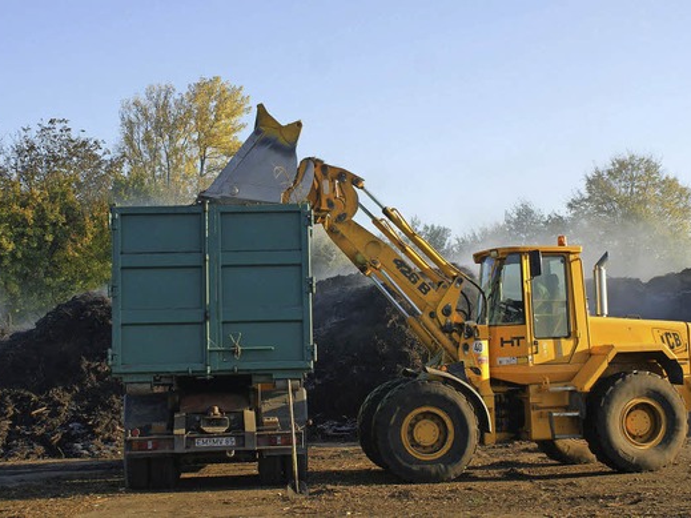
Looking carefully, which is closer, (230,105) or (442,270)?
(442,270)

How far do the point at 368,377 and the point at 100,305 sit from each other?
665cm

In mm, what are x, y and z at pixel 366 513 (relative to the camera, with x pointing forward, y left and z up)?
(10875, -227, -2712)

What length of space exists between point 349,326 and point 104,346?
5.65 m

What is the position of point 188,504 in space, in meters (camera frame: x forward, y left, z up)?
(11.75, 1.81, -2.82)

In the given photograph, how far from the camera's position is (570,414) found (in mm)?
13869

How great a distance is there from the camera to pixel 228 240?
41.6ft

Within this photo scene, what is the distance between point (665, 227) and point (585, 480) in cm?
4296

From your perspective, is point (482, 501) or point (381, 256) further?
point (381, 256)

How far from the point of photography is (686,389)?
14.7 m

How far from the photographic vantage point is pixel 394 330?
22.8 m

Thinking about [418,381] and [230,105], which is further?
[230,105]

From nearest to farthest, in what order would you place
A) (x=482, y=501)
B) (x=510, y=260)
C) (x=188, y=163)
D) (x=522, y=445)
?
(x=482, y=501), (x=510, y=260), (x=522, y=445), (x=188, y=163)

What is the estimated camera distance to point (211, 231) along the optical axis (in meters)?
12.7

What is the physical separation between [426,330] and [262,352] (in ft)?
9.61

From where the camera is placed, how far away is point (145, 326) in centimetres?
1247

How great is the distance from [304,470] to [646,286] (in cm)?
1759

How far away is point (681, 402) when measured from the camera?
13980 mm

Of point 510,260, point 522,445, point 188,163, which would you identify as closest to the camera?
point 510,260

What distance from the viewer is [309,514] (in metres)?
10.8

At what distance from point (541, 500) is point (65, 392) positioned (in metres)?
12.1

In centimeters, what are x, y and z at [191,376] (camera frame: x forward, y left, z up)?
(1264, 191, -145)

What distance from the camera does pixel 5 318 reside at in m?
38.5
